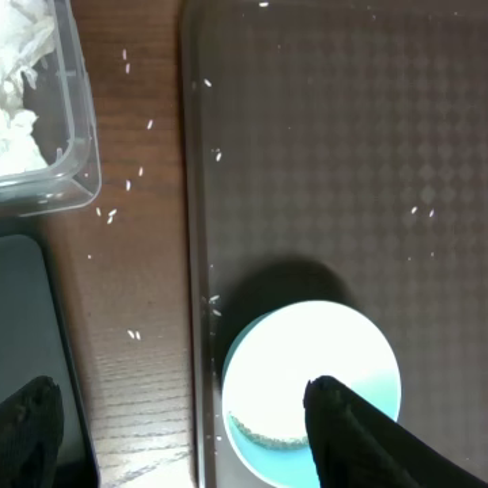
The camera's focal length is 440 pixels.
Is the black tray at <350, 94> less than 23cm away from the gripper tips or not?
no
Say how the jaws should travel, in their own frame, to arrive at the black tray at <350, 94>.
right 12.8cm, then up 2.8cm, then forward 27.9cm
